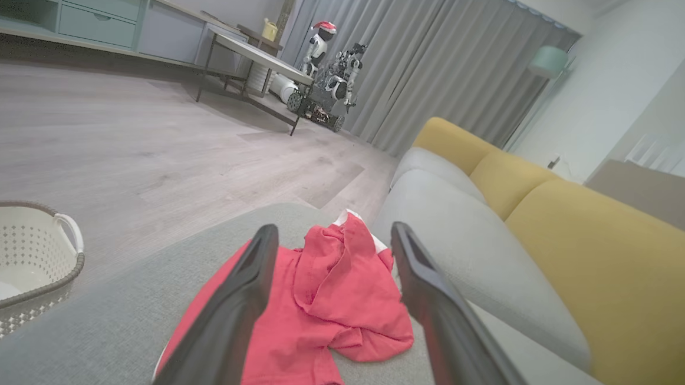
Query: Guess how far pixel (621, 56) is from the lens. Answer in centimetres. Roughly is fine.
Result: Around 206 centimetres.
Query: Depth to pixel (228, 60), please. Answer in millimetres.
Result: 2496 millimetres.
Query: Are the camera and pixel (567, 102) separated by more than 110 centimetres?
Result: yes
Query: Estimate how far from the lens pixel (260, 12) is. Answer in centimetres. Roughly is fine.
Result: Somewhere near 296 centimetres.
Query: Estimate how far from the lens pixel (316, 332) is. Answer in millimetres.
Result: About 247 millimetres.
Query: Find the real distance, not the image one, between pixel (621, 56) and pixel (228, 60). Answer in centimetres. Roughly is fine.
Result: The distance is about 301 centimetres.
